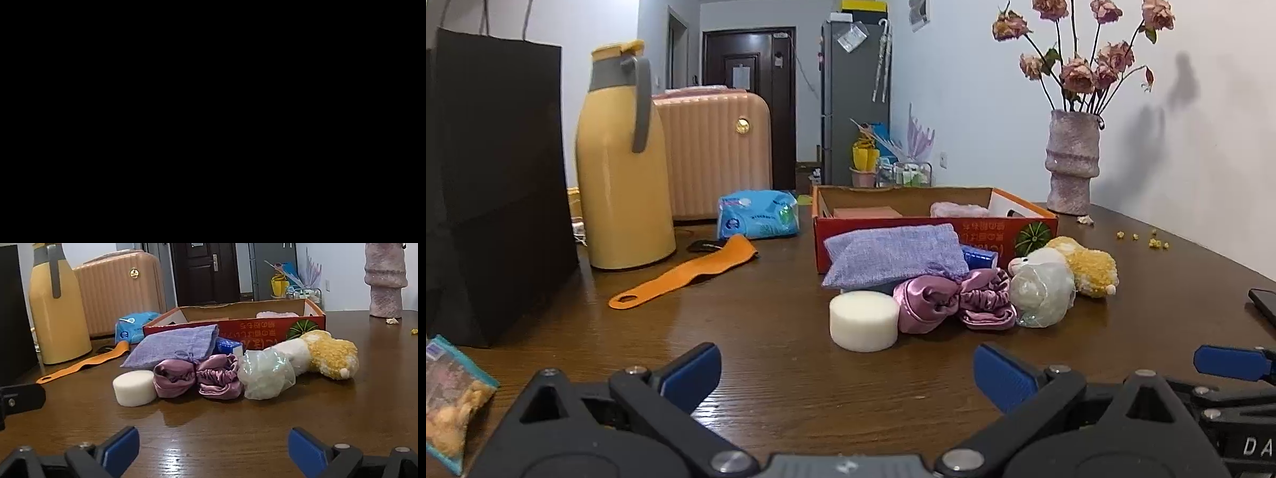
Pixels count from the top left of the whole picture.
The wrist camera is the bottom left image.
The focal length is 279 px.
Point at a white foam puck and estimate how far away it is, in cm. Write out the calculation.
Pixel: (133, 388)
Opposite edges: (113, 391), (154, 386)
Size in pixels = sqrt((154 - 113)**2 + (391 - 386)**2) = 41 px
Actual size ~ 5.6 cm
Distance = focal length * actual size / size in pixels = 279 * 5.6 / 41 = 38.1 cm
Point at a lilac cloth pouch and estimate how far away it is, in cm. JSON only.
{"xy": [172, 345], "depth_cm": 39.5}
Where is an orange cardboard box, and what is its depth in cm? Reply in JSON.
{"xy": [240, 329], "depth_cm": 47.1}
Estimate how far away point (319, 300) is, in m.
2.148
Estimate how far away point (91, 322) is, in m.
0.791
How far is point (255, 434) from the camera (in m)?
0.275
